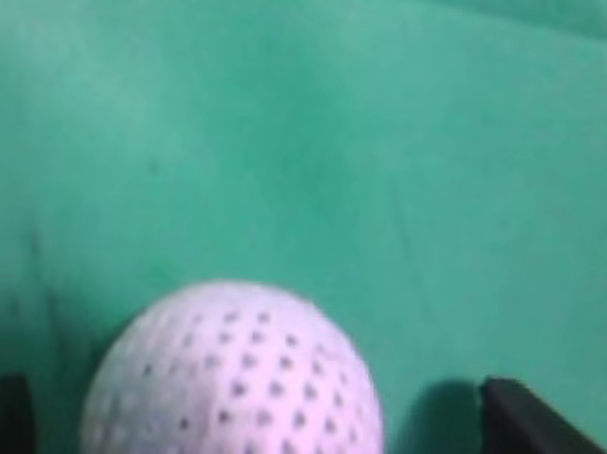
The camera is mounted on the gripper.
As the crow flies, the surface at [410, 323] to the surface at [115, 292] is 4.7 centimeters.
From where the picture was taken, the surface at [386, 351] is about 13.7 centimeters away.
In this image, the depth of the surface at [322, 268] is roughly 13.4 centimeters.
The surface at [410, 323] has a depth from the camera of 13.6 centimeters.
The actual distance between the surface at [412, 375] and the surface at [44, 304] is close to 6.0 centimeters.
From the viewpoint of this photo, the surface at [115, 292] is 13.4 centimeters away.
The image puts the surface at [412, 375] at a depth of 13.8 centimeters.
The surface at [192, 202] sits 13.2 centimeters from the camera.
